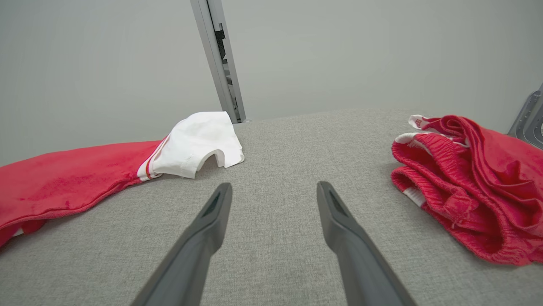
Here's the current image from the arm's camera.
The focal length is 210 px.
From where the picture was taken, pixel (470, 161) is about 6.5in away.
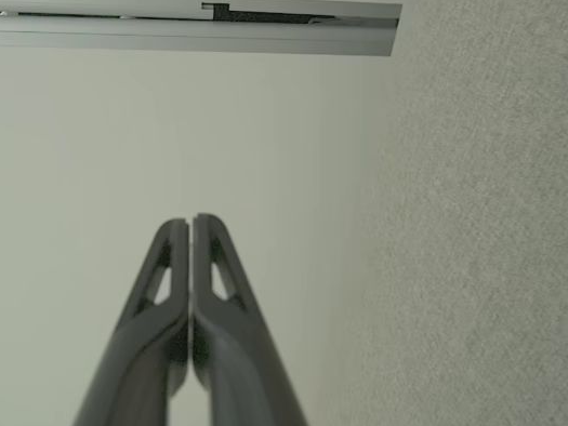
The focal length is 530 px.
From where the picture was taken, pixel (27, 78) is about 25.4in away.
